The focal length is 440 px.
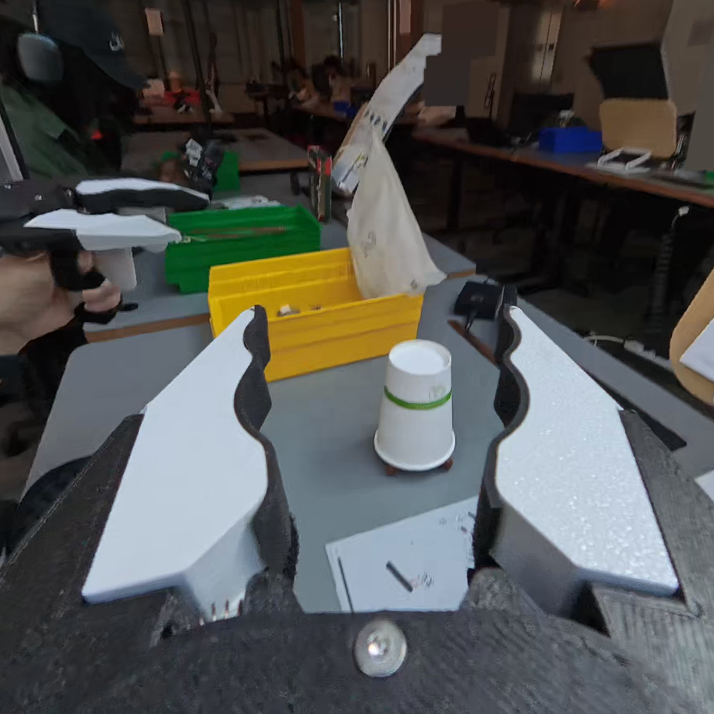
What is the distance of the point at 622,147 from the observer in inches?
74.44

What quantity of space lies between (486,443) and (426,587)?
0.187 meters

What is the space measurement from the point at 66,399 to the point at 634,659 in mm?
691

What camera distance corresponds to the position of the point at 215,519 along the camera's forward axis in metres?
0.071

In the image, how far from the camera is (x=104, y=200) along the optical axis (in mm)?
355

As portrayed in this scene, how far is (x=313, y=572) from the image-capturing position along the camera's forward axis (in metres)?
0.388

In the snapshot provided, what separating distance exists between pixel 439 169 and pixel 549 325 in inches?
174.00

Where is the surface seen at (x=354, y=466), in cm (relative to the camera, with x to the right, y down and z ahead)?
(0.0, 11.9, 48.6)

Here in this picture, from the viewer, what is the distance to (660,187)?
1517 mm

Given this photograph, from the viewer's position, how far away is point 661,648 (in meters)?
0.052

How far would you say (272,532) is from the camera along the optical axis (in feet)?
0.246

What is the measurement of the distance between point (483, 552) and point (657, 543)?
0.028 m

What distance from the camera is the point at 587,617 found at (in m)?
0.058

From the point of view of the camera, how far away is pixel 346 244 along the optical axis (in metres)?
1.096

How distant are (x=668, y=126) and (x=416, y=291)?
5.834 feet

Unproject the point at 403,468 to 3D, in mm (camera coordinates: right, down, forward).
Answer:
(51, 115, 458)

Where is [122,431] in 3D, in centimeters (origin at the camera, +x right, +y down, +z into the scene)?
(-4.5, 1.4, 8.9)
